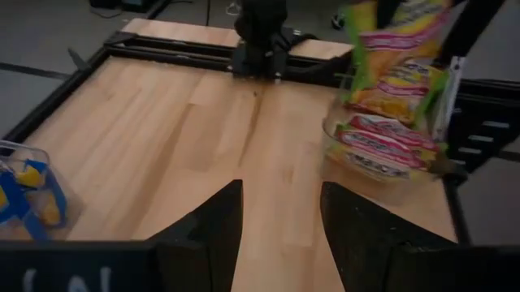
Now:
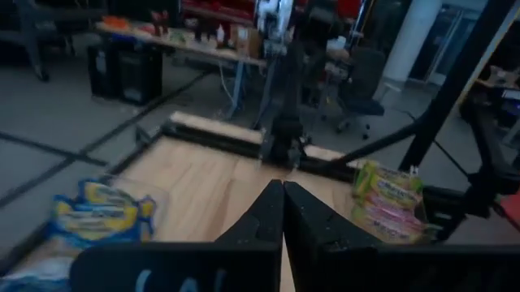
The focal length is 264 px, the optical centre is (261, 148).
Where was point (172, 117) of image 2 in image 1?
[125, 27]
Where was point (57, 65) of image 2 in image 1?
out of view
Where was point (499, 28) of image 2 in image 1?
out of view
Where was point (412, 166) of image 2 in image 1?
[454, 57]
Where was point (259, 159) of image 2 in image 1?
[230, 71]
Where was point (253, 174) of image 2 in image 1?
[220, 94]
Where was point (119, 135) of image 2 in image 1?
hidden
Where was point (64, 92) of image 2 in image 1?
[62, 9]
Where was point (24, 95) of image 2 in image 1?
[24, 18]
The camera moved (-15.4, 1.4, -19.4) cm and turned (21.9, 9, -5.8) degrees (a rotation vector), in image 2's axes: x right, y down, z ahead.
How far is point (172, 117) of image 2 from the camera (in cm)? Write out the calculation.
Match in image 1: (125, 27)
Lens distortion: small
With the camera's turn undone = (125, 27) rotated by (-21.9, -9, 5.8) degrees = (94, 115)
Parallax in x = 94 - 172 = -78 px
Pixels from centre = 94 - 261 = -167 px
Depth = (focal length * move right - pixels from centre * move ahead) / parallax = (264 * (-15.4) - (-167) * (-19.4)) / (-78) = (-4065.6 - 3239.8) / (-78) = -7305.4 / (-78) = 93.7 cm
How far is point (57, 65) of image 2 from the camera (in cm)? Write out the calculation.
Match in image 1: out of view, so can't triangulate
Depth: about 343.0 cm
